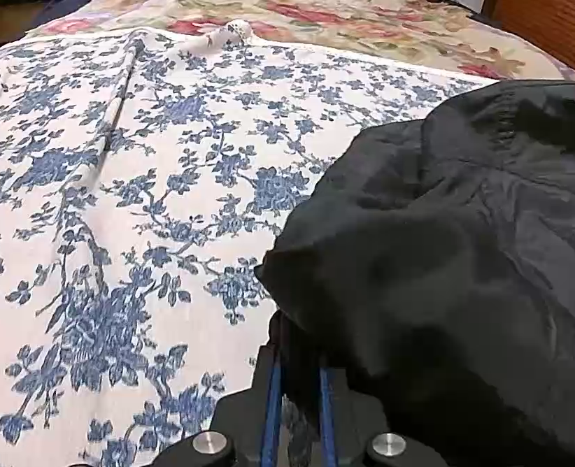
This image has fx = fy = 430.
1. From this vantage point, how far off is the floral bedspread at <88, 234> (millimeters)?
approximately 234 millimeters
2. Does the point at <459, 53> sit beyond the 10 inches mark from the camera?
yes
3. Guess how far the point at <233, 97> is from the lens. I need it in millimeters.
approximately 465 millimeters
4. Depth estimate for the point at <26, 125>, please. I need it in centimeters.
approximately 37.1 centimeters
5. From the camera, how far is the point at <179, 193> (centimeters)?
approximately 31.4 centimeters
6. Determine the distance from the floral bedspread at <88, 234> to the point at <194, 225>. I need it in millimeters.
approximately 74 millimeters
